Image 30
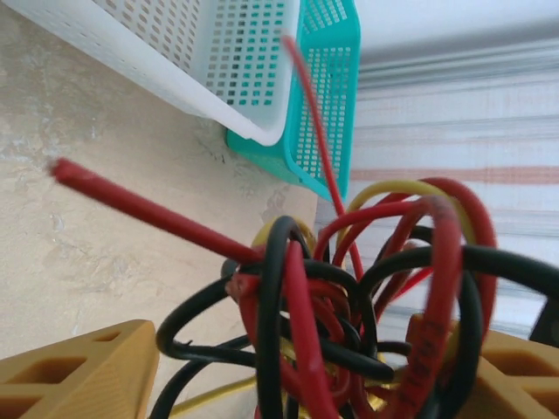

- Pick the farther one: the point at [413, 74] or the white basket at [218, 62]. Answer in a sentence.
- From the camera's viewpoint, the farther of the point at [413, 74] and the white basket at [218, 62] is the point at [413, 74].
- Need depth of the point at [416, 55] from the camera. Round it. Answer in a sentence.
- The depth of the point at [416, 55] is 80cm.
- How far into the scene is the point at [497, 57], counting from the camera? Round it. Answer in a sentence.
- Measured from the camera, the point at [497, 57] is 72cm away.
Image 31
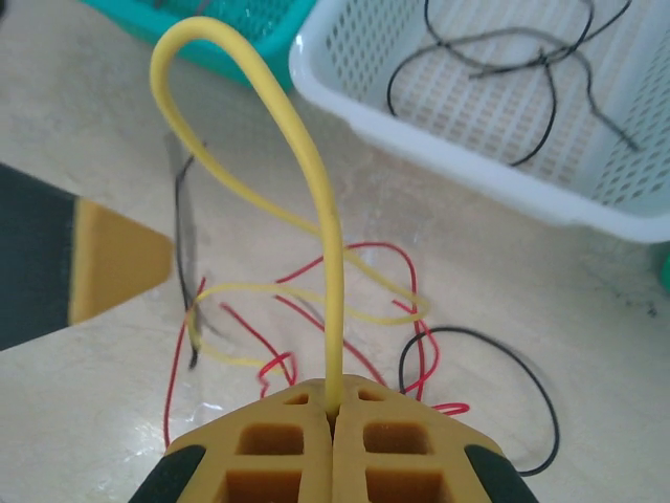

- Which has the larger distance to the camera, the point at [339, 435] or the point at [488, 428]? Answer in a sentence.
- Comparing the point at [339, 435] with the point at [488, 428], the object at greater depth is the point at [488, 428].
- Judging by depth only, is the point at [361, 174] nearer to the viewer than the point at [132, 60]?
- Yes.
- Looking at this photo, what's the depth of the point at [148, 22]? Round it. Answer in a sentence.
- The camera's distance to the point at [148, 22] comes out to 29cm.
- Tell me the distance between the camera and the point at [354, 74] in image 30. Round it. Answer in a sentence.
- Seen from the camera, the point at [354, 74] in image 30 lies at a depth of 62cm.
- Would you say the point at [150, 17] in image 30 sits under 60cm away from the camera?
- Yes.
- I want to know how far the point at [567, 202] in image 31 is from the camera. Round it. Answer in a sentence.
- Relative to the camera, the point at [567, 202] in image 31 sits at a depth of 23cm.
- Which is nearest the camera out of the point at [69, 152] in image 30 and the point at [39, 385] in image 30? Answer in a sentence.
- Between the point at [69, 152] in image 30 and the point at [39, 385] in image 30, the lens is nearest to the point at [39, 385] in image 30.
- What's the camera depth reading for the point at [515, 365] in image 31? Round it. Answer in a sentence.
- The point at [515, 365] in image 31 lies at roughly 31cm from the camera.
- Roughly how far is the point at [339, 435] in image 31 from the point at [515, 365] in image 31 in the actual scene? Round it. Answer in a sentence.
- The 3D distance between the point at [339, 435] in image 31 and the point at [515, 365] in image 31 comes to 28cm.
